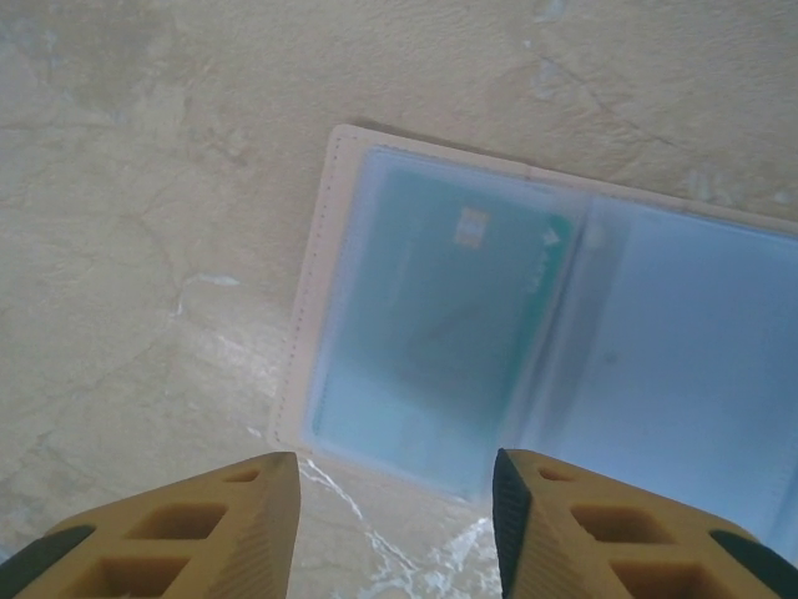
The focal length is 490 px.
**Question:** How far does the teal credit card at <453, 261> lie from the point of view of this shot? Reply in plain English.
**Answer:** The distance between the camera and the teal credit card at <453, 261> comes out to 14.6 cm.

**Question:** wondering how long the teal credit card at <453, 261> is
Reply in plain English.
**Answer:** The physical length of the teal credit card at <453, 261> comes to roughly 9.7 cm.

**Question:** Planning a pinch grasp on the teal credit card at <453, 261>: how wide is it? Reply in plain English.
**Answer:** To fit around the teal credit card at <453, 261>, the fingers should spread 6.3 cm.

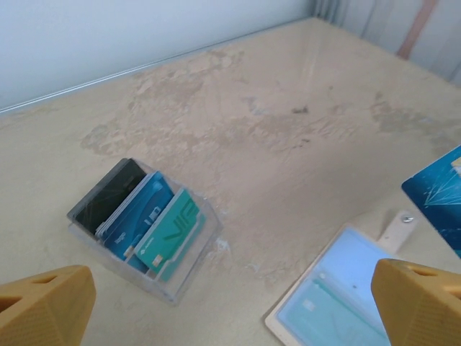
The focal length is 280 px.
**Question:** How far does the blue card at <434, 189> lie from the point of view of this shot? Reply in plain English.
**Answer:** The distance between the camera and the blue card at <434, 189> comes out to 13.7 cm.

